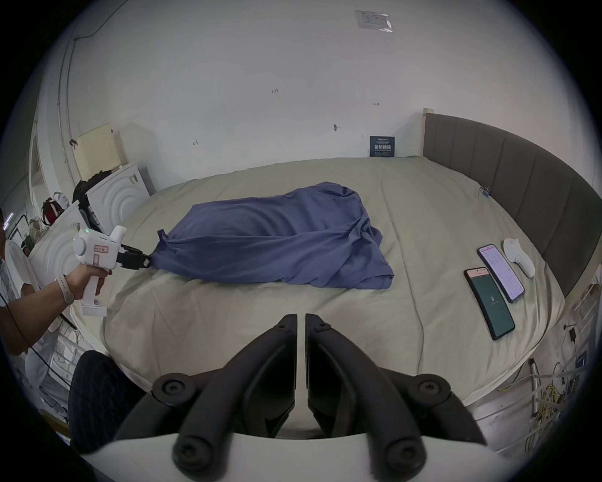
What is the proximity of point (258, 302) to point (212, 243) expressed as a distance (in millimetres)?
215

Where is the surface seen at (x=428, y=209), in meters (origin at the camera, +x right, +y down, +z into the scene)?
(0.370, -0.092, 0.429)

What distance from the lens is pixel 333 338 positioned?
78 mm

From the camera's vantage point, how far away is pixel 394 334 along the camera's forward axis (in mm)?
218

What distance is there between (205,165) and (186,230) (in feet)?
2.912

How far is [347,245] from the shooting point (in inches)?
12.92

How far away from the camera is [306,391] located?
0.176m

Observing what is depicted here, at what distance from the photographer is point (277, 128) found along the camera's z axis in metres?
0.969

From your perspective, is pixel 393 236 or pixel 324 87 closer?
pixel 393 236

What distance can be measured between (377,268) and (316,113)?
1023 millimetres

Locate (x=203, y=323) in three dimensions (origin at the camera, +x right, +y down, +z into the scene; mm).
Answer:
(-175, 147, 266)

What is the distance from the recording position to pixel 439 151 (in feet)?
2.267

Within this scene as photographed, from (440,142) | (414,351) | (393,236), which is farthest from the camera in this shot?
(440,142)

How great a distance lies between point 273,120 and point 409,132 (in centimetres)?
88.8

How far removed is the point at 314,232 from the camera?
0.385 metres

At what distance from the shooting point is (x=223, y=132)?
0.984 m

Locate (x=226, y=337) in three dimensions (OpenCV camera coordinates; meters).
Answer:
(-0.121, 0.155, 0.247)

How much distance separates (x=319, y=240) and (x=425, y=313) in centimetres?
24.6

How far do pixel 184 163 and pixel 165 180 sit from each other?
0.964ft

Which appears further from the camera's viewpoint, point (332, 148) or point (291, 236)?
point (332, 148)

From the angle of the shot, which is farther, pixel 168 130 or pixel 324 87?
pixel 168 130

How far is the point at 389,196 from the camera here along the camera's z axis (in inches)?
19.96

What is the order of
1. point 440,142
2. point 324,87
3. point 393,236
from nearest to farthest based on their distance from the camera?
1. point 393,236
2. point 440,142
3. point 324,87
